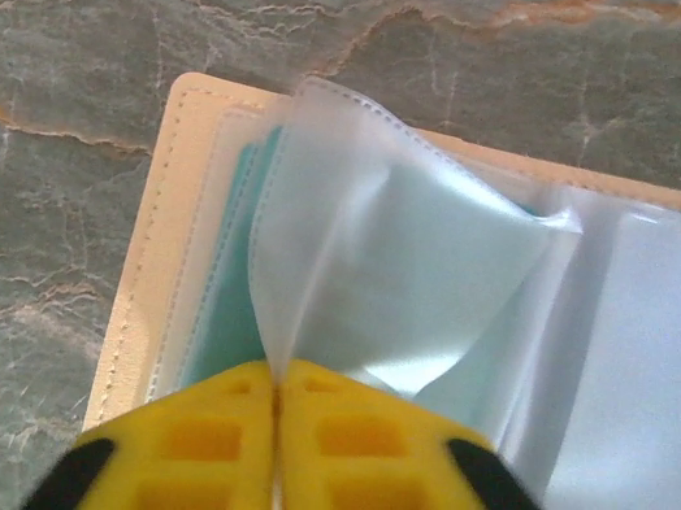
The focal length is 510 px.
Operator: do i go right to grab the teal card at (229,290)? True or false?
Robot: false
